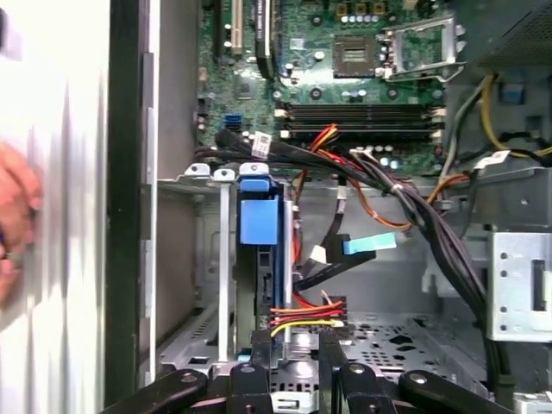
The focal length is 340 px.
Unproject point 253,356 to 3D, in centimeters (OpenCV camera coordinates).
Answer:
(-0.8, 5.5, 12.9)

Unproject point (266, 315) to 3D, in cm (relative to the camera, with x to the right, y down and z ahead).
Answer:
(-0.5, 6.0, 19.6)

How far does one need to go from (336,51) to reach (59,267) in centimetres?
37.3

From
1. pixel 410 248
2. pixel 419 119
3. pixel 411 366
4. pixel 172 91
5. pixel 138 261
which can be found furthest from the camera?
pixel 410 248

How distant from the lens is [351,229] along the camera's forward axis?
0.353 m

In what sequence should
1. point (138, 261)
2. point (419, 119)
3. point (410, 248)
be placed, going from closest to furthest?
1. point (138, 261)
2. point (419, 119)
3. point (410, 248)

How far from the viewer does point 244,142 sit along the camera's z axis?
0.276 meters

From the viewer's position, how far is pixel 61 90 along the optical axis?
374mm

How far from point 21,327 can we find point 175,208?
250 millimetres

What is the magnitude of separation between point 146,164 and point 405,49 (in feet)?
0.905

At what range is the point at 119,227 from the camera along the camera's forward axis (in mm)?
189

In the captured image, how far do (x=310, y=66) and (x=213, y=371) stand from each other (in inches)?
11.20

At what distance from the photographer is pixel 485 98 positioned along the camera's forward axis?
0.312 meters

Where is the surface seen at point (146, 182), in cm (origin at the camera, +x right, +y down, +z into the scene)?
(-7.3, -1.6, 19.5)

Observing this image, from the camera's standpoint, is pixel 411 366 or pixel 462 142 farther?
pixel 462 142

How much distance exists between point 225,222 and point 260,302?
0.053 m

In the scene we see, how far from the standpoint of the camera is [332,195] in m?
0.352

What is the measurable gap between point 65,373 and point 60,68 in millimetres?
336

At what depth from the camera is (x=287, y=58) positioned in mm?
342

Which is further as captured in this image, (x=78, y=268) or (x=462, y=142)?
(x=78, y=268)

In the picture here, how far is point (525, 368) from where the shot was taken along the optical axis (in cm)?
20.4

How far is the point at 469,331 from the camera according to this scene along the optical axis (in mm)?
282

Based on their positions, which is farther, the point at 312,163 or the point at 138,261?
the point at 312,163
